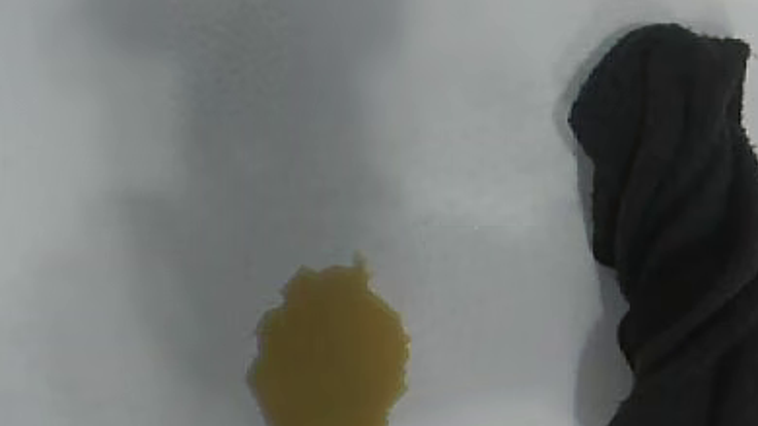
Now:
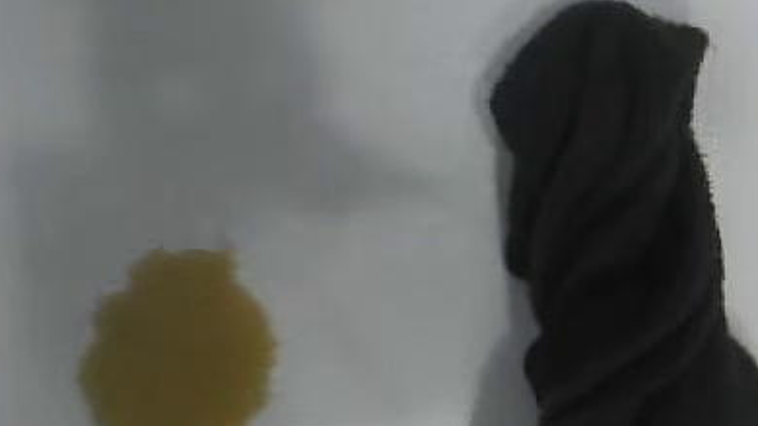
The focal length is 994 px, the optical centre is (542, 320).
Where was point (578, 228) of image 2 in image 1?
[653, 217]
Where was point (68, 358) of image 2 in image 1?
[240, 368]
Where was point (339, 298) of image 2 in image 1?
[456, 298]
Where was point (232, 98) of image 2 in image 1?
[355, 140]
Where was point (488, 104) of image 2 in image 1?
[568, 121]
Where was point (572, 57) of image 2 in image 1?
[635, 75]
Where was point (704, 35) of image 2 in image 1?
[746, 46]
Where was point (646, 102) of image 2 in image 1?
[701, 106]
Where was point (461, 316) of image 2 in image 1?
[560, 303]
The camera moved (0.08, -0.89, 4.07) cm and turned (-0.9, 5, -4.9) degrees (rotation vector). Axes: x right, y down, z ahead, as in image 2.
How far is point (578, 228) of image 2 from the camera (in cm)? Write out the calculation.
In image 1: (653, 217)
Lens distortion: small
With the camera's turn undone = (653, 217) rotated by (0.9, -5, 4.9) degrees = (575, 208)
Shift in y = 208 − 228 = -20 px
Pixels from centre = 208 − 320 = -112 px
Depth = (focal length × move down − pixels from centre × move ahead) / shift = (994 × (-0.89) − (-112) × 4.07) / (-20) = (-884.66 − (-455.84)) / (-20) = -428.82 / (-20) = 21.4 cm
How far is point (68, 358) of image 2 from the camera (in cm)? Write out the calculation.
In image 1: (240, 368)
Lens distortion: small
With the camera's turn undone = (240, 368) rotated by (0.9, -5, 4.9) degrees = (140, 323)
Shift in x = 140 − 68 = 72 px
Pixels from centre = 140 − 542 = -402 px
Depth = (focal length × move right − pixels from centre × move ahead) / shift = (994 × 0.08 − (-402) × 4.07) / 72 = (79.52 − (-1636.14)) / 72 = 1715.66 / 72 = 23.8 cm
